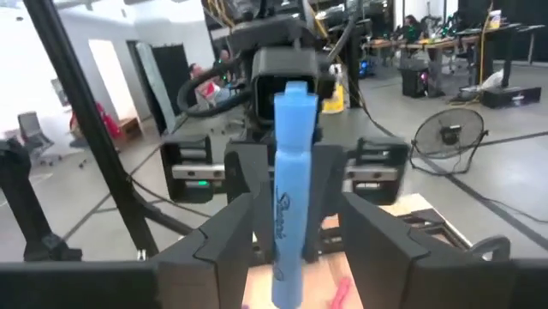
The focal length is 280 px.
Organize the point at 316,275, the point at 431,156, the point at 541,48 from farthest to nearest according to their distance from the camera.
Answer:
the point at 541,48 → the point at 431,156 → the point at 316,275

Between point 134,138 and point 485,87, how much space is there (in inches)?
232.33

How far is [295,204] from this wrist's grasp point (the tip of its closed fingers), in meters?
0.024

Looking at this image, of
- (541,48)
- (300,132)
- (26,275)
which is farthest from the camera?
(541,48)

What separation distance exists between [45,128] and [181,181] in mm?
5746

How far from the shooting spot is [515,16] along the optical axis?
12.789 feet

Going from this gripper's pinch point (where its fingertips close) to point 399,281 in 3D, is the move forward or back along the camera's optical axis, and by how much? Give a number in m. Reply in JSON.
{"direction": "back", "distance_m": 0.042}

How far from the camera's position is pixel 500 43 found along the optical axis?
3.703 meters

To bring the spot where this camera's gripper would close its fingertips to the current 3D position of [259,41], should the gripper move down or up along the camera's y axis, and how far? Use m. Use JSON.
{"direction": "up", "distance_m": 0.114}

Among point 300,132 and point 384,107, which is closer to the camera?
point 300,132

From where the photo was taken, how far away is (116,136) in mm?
4903

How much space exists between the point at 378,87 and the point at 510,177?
3.806 meters

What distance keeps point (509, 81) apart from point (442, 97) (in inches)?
33.91

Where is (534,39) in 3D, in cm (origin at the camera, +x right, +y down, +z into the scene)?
(422.7, -188.4, 443.1)

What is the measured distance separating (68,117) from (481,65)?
21.497 ft

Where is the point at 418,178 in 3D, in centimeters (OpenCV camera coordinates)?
(133.6, 19.5, 251.5)

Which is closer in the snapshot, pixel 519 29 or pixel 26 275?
pixel 26 275

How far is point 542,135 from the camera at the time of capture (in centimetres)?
277.2

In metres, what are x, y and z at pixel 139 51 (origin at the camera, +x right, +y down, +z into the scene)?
(-2.442, -1.941, 5.124)

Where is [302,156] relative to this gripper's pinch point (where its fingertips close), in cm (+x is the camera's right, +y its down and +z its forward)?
(0.4, -1.9, 1.8)

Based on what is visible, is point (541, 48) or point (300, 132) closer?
point (300, 132)

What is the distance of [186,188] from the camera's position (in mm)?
224

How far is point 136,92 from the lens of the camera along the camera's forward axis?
5.427 m

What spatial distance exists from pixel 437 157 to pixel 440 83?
2.631m

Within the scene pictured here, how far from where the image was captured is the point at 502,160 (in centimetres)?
250.5

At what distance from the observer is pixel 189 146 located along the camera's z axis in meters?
0.209

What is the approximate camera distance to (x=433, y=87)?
4.532 m
